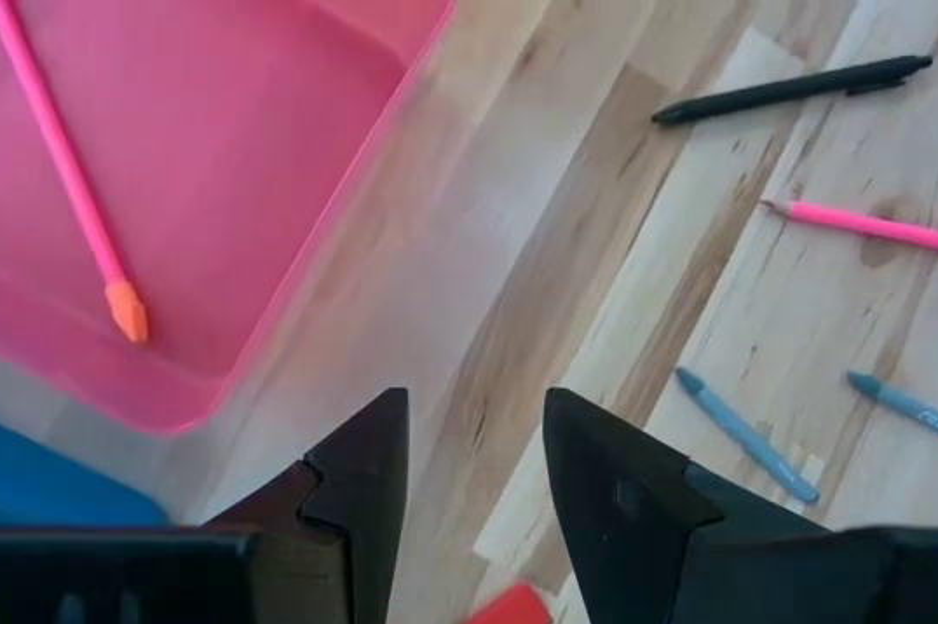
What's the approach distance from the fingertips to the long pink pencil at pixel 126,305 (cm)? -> 11.6 cm
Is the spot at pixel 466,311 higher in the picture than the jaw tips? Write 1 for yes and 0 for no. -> 1
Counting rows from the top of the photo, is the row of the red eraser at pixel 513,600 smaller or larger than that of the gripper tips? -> larger
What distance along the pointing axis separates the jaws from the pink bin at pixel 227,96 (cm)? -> 16.3 cm
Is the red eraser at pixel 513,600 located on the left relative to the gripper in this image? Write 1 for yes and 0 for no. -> 0
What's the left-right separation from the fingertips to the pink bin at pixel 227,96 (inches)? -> left: 3.9 in
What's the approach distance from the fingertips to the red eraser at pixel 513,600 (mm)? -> 91 mm
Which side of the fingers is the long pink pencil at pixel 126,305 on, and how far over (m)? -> left: 0.134 m
